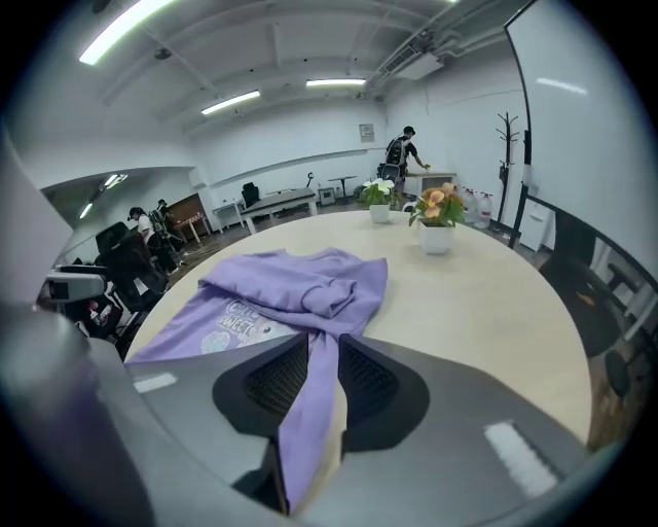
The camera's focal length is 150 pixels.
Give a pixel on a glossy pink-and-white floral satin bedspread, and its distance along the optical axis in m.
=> I don't see any glossy pink-and-white floral satin bedspread in this image.
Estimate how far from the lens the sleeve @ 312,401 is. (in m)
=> 0.11 m
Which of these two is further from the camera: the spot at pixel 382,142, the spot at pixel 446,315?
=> The spot at pixel 382,142
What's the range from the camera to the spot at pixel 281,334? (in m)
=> 0.20 m
